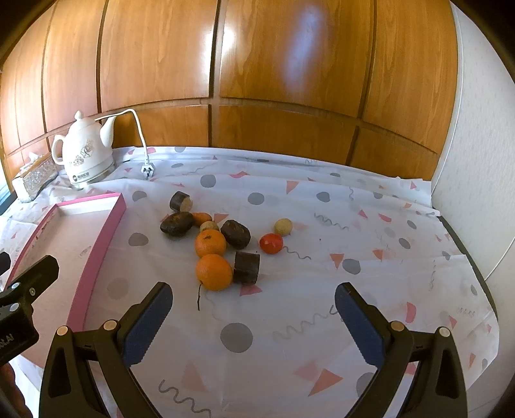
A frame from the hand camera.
Prompt: If the white kettle should be pushed away from the small red fruit at x=270, y=243, do the fingers go on its right or left side in the camera image?
[A] left [B] right
Response: B

Prompt: Suppose the white kettle stays put and the small red fruit at x=270, y=243 gets nudged toward it. Seen from the camera, does the small red fruit at x=270, y=243 slide left or right?
[A] left [B] right
Response: A

Prompt: If you counted objects on each side of the photo's vertical midline, which side's count, left or right, would include the pink-rimmed tray at x=83, y=247?
[A] left [B] right
Response: A

Prompt: Gust hitting the pink-rimmed tray at x=83, y=247 on its outward-facing side: would it move left or right in the photo?
[A] right [B] left
Response: A

